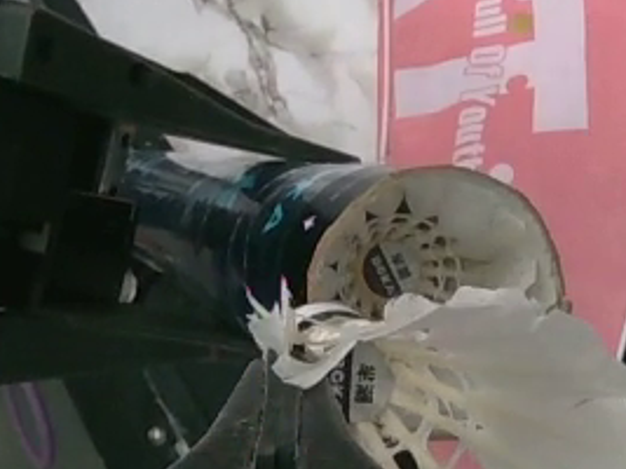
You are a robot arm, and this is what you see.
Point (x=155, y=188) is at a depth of 345 mm.
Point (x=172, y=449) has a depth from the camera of 549 mm.
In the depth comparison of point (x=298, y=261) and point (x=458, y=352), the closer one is point (x=458, y=352).
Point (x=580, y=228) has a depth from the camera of 404 mm.
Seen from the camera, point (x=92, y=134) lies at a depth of 320 mm.
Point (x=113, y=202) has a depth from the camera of 327 mm.
